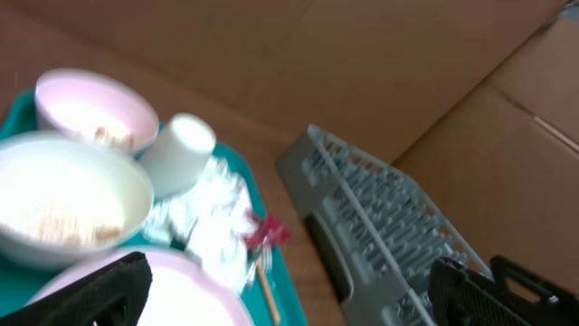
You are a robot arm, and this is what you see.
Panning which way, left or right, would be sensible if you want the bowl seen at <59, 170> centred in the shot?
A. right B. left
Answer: B
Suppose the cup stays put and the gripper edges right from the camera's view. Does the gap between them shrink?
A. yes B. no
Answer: B
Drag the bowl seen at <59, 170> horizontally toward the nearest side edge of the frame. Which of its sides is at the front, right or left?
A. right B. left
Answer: B
